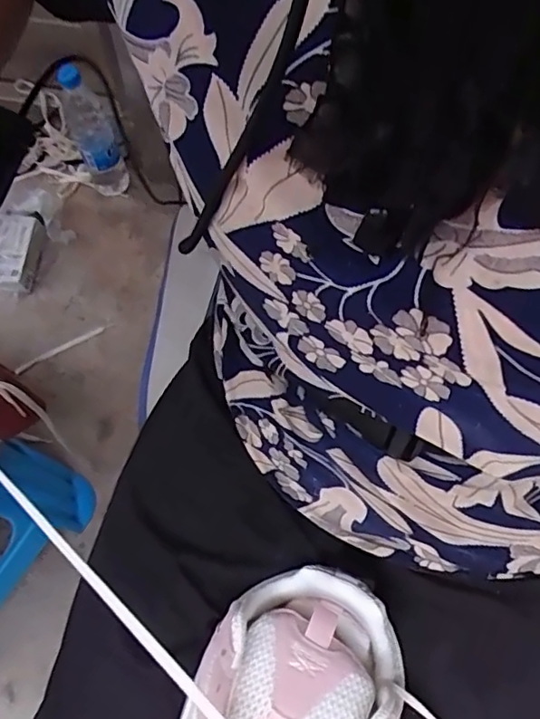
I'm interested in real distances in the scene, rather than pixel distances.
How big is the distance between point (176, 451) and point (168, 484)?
2.5 cm

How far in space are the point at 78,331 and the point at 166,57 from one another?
72.2 cm

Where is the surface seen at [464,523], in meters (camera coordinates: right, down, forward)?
(0.105, 0.089, 0.299)

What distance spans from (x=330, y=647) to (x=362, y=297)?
0.215m

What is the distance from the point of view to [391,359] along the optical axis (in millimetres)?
241

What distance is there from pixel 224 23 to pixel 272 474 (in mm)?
242

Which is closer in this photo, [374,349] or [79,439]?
[374,349]

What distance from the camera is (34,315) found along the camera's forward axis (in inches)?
37.01

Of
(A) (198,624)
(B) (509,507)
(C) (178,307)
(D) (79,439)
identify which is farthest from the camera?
(D) (79,439)

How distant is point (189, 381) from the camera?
44.3 cm

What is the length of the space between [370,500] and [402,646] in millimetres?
111

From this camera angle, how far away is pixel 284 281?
0.839ft

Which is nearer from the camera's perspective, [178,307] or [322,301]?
[322,301]

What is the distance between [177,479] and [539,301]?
0.274m

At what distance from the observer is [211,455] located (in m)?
0.393

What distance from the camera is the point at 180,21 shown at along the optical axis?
9.07 inches

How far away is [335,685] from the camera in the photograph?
310 mm

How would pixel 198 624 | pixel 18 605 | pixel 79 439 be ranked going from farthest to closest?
pixel 79 439, pixel 18 605, pixel 198 624

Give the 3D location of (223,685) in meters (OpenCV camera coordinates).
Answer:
(-0.026, 0.183, 0.310)

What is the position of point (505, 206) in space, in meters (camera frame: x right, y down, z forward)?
(0.083, -0.054, 0.194)

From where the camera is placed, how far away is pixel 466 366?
0.215 m

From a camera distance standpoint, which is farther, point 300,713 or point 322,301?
point 300,713

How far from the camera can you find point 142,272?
95.2 centimetres
